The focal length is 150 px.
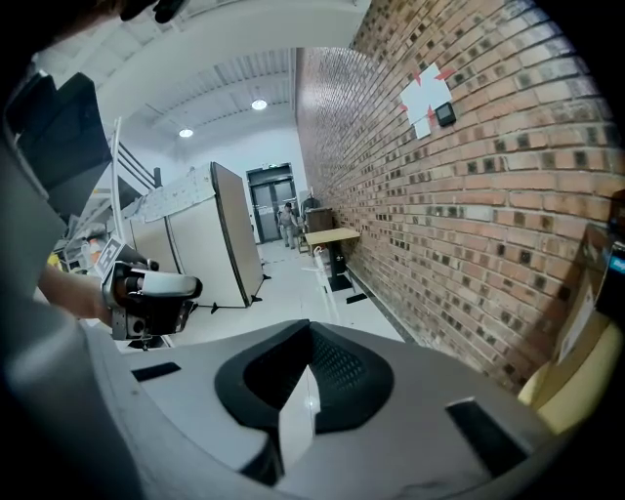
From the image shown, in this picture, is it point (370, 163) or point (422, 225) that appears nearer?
point (422, 225)

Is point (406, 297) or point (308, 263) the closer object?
point (406, 297)

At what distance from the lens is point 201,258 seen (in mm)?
1595

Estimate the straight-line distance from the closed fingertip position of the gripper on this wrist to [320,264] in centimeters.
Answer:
48.6

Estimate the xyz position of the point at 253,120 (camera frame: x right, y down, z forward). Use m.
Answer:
(-2.265, -5.343, 4.808)

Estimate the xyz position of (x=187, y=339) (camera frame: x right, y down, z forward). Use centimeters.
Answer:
(-132.3, 100.1, 118.9)

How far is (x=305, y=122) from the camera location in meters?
3.285

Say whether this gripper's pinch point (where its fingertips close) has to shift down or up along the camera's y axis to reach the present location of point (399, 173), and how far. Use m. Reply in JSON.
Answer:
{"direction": "up", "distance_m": 0.520}

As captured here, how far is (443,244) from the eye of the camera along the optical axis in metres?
0.567

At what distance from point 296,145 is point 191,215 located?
18.038 feet

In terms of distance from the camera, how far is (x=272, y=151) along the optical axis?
531.3 centimetres

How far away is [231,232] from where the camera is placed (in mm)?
1621

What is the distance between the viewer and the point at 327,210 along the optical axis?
2306 mm

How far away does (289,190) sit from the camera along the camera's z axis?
5.861 metres

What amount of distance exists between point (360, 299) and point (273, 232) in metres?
5.223

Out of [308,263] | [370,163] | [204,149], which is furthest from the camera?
[204,149]

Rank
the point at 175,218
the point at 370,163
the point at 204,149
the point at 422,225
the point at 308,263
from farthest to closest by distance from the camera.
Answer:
the point at 204,149, the point at 308,263, the point at 175,218, the point at 370,163, the point at 422,225

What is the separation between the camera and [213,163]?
1.321m

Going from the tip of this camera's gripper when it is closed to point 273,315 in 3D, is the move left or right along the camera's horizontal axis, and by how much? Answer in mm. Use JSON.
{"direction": "left", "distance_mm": 367}

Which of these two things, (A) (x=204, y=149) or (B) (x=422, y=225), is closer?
(B) (x=422, y=225)

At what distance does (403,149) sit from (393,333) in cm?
134.4

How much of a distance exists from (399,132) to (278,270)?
275.0 cm

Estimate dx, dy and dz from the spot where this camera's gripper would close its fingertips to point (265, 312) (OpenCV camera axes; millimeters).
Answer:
(-493, 699, 1515)

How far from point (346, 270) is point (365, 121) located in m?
1.998

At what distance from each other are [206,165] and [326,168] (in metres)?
1.895

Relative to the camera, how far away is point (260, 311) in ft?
5.403

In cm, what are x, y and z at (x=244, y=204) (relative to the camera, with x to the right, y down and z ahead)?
(-98.1, -68.0, 214.5)
